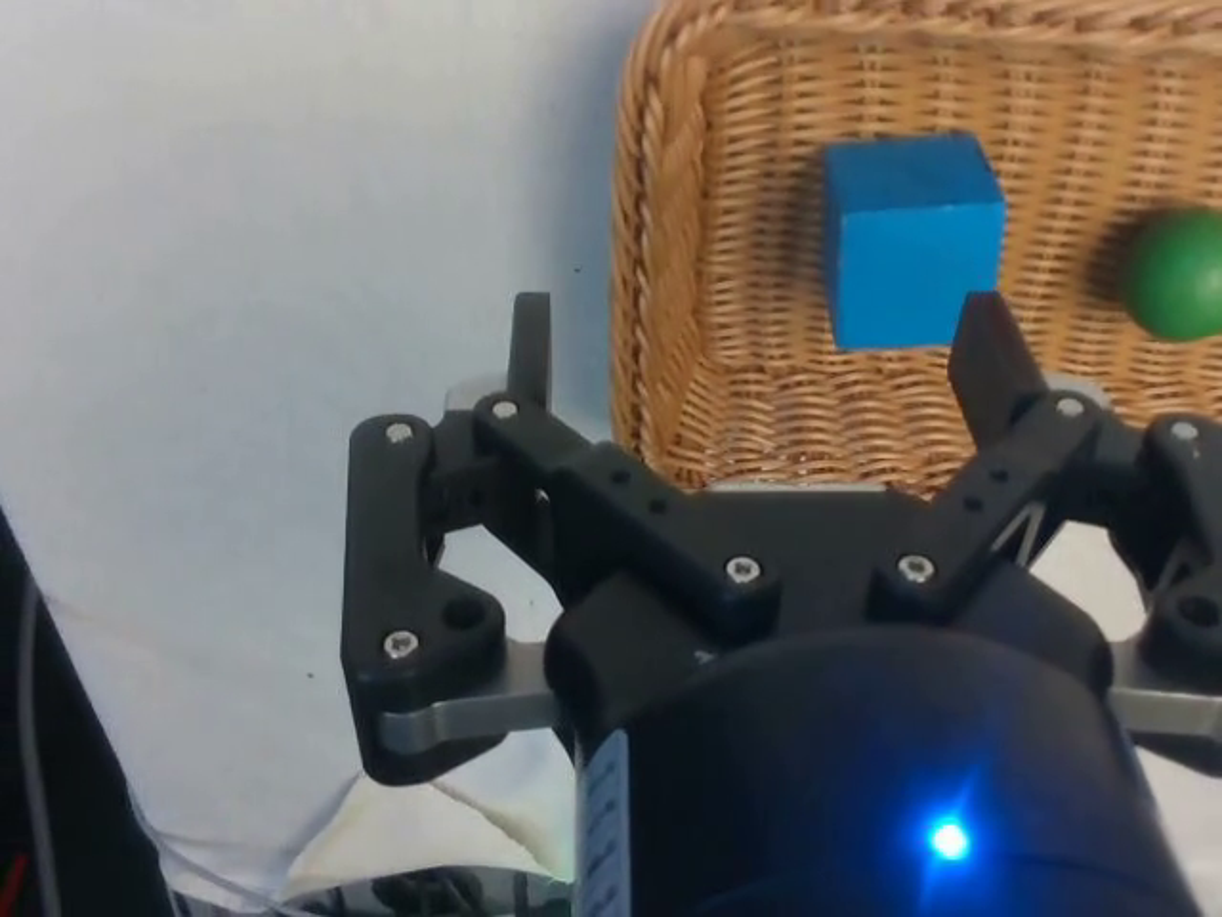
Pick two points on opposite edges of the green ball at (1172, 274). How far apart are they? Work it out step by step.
True size: about 4.2 cm
Endpoints: (1172, 213), (1172, 339)
Size in pixels = 339 - 213 = 126 px
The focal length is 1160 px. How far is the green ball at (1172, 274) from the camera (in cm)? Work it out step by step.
Depth = focal length * true size / size in pixels = 1160 * 4.2 / 126 = 38.7 cm
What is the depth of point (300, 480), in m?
0.513
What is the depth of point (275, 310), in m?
0.453
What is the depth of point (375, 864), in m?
0.701
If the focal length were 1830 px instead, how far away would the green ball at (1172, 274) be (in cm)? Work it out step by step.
Depth = focal length * true size / size in pixels = 1830 * 4.2 / 126 = 61.0 cm
